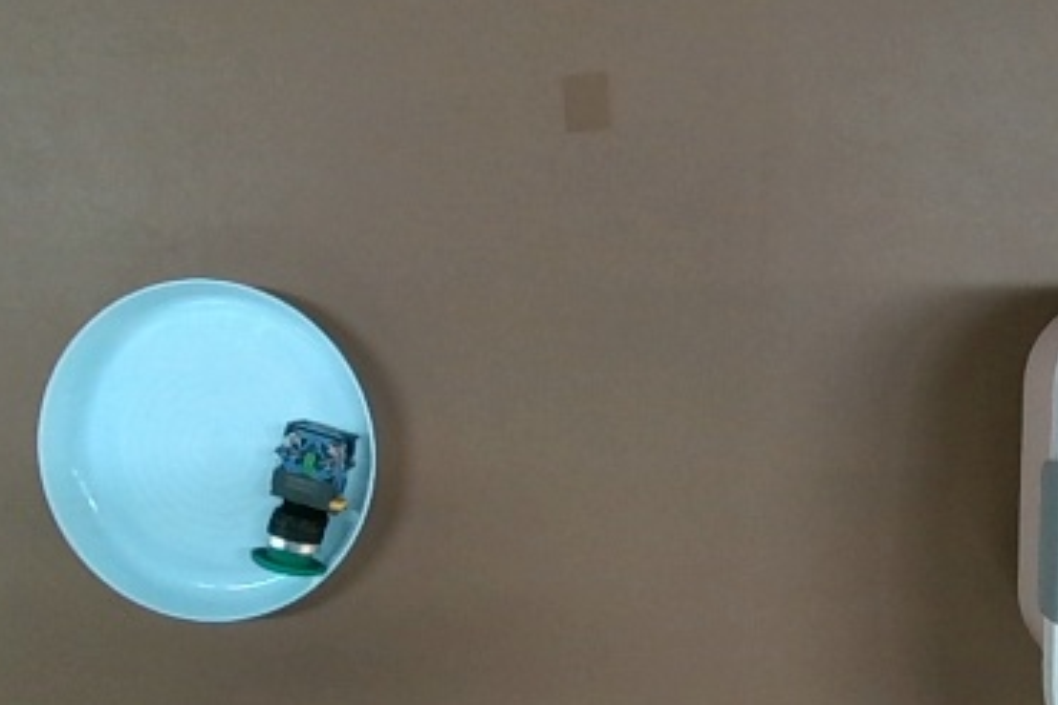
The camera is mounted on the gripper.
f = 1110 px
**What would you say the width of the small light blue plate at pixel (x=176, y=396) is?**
Around 18.3 cm.

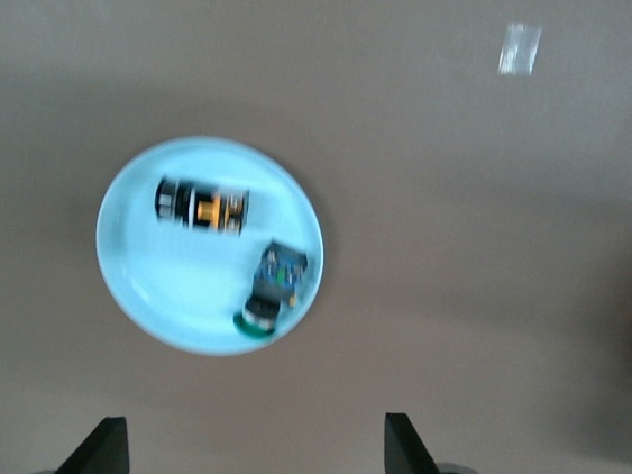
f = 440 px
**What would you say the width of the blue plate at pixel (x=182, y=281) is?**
Around 18.5 cm.

